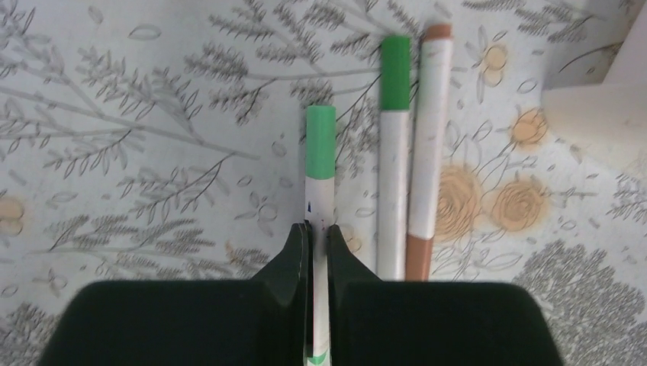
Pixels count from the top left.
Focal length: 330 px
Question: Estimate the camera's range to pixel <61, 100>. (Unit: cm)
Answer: I'd estimate 12.9 cm.

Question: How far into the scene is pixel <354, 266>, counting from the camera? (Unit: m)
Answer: 0.092 m.

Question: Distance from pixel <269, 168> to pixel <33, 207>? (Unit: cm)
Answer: It's about 10.0 cm.

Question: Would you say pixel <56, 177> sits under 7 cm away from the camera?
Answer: no

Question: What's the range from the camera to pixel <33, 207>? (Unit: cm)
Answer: Around 13.6 cm.

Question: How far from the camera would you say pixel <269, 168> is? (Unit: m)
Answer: That's 0.146 m.

